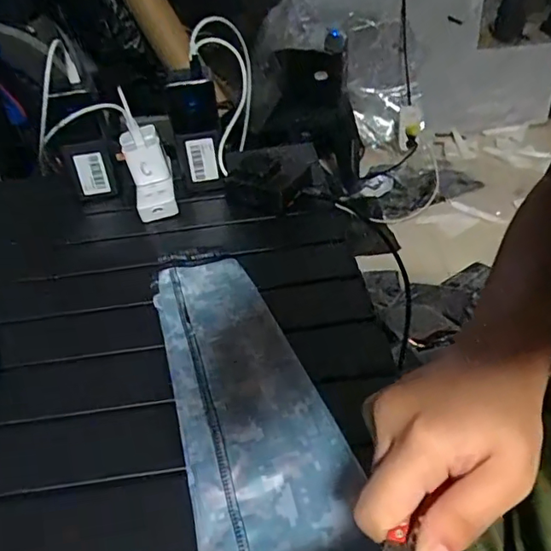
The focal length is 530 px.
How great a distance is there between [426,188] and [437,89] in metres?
0.36

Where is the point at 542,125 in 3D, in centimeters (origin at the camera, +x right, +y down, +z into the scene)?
(80.7, -45.3, 161.4)

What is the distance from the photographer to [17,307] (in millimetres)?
509

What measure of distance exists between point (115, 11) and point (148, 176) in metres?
0.76

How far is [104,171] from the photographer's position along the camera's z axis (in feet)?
2.01

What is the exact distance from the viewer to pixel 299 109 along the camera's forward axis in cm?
133.7

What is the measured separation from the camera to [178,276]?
464 millimetres

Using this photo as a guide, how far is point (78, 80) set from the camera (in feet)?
1.89

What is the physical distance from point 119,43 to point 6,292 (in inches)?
34.25

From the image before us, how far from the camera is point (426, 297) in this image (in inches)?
41.63

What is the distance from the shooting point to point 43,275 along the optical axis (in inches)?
21.19

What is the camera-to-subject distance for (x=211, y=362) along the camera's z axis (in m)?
0.41

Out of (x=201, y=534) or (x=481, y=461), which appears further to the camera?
(x=201, y=534)

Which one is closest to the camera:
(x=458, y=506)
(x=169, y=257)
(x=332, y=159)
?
(x=458, y=506)

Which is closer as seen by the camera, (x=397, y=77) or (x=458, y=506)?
(x=458, y=506)

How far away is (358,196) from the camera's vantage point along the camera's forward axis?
136.5 centimetres

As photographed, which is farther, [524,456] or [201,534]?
[201,534]

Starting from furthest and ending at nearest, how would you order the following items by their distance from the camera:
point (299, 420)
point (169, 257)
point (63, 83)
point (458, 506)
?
point (63, 83) → point (169, 257) → point (299, 420) → point (458, 506)

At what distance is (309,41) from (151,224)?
0.93 m

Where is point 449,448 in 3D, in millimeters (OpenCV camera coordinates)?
(70, 70, 216)

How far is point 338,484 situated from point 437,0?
1446 millimetres

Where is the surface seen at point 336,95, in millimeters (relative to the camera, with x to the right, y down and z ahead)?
(163, -481, 1427)

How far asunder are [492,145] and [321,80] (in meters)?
0.58
